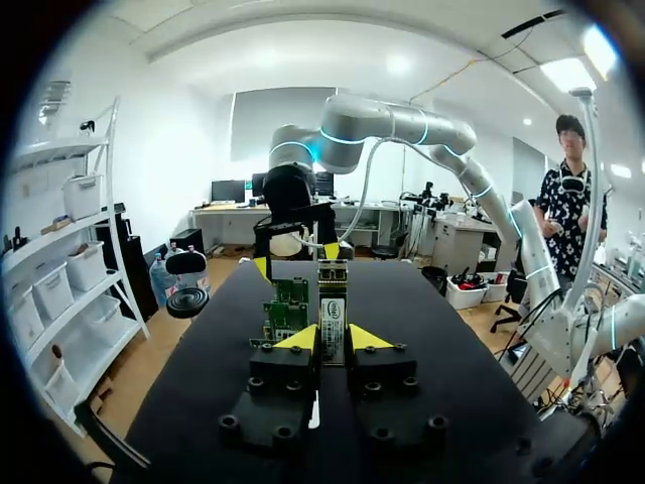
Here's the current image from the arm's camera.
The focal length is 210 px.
Query: Check whether the distance from the camera to the slim silver optical module at (332, 315) exceeds 21 cm. Answer yes or no.
Result: No.
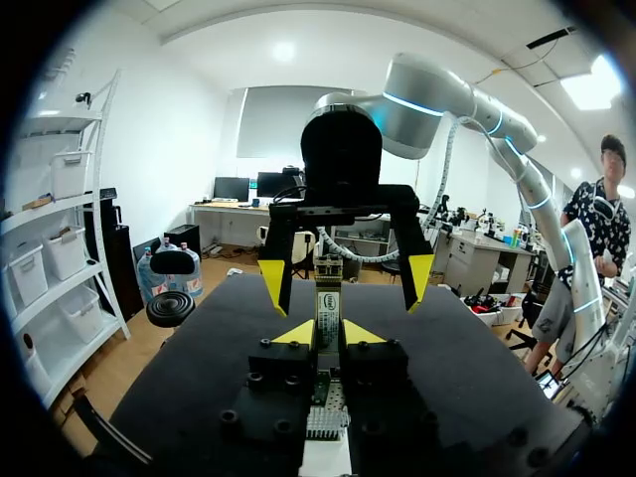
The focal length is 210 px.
Query: Check whether the distance from the camera to point (402, 91) exceeds 10 cm. Answer yes or no.
Result: Yes.
